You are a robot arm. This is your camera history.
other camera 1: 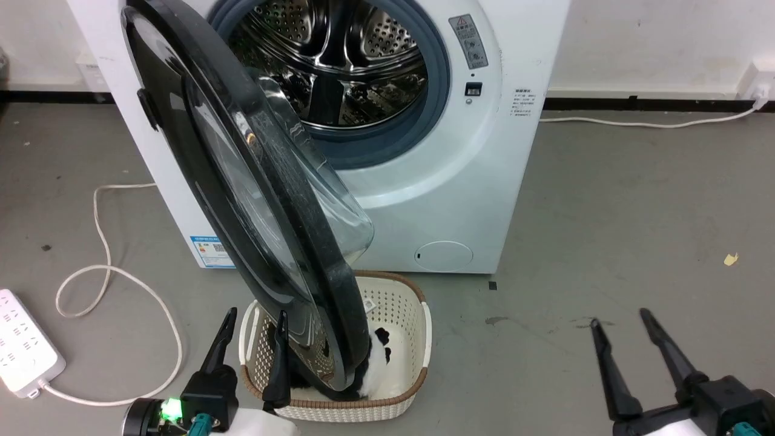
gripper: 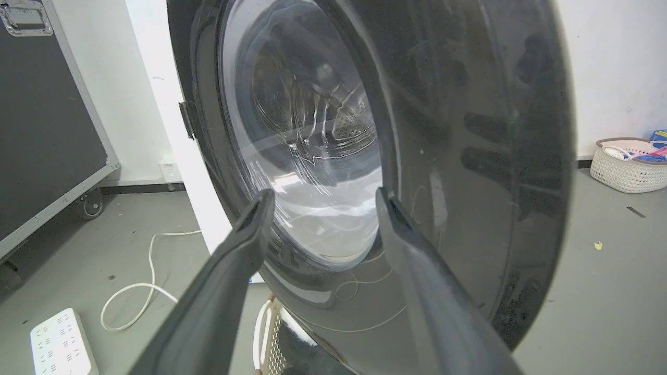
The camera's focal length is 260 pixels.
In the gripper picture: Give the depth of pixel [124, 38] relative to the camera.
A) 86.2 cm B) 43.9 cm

A) 86.2 cm

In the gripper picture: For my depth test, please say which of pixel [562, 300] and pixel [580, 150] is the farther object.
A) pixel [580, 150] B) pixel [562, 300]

A) pixel [580, 150]

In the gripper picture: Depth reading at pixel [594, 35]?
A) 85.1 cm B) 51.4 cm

A) 85.1 cm

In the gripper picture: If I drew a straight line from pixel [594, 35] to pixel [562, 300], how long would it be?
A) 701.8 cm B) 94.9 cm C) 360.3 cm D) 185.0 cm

B) 94.9 cm

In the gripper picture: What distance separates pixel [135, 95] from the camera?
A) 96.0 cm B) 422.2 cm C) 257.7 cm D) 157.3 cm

A) 96.0 cm

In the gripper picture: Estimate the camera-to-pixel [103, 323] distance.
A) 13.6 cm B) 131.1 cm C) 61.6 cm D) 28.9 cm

C) 61.6 cm

